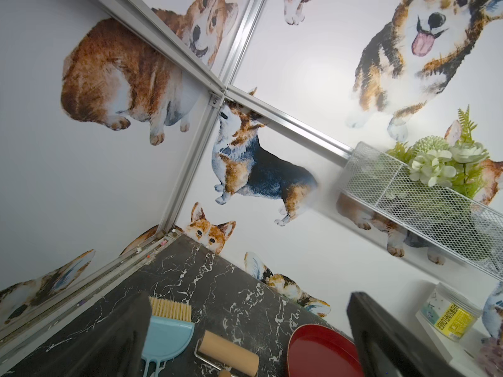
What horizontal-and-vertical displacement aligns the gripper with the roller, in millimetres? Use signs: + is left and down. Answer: 61, 302
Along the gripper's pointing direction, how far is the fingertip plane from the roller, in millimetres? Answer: 137
